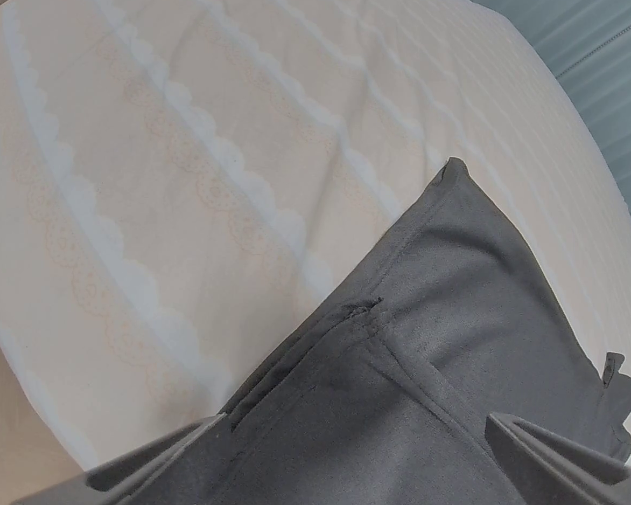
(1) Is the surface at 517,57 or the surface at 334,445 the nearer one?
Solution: The surface at 334,445.
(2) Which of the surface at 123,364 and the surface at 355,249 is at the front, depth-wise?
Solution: The surface at 123,364.
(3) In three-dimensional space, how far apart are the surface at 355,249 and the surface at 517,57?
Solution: 814 mm.
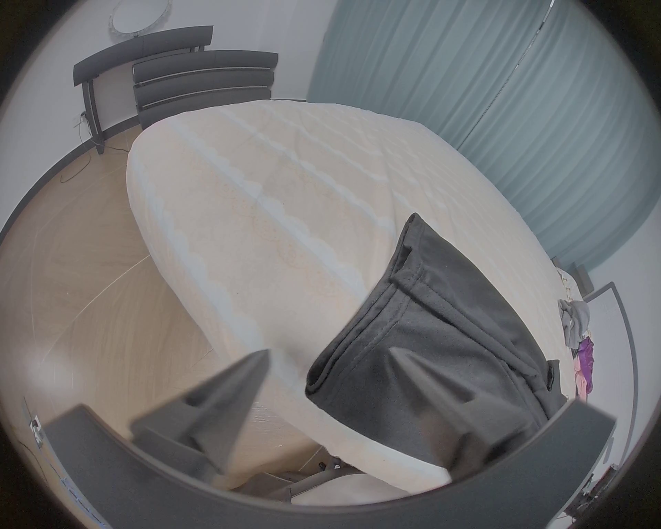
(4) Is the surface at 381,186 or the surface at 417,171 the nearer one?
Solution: The surface at 381,186.
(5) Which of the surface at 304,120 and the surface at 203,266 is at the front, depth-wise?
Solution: The surface at 203,266.
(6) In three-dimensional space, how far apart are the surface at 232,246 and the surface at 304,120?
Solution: 296 mm.
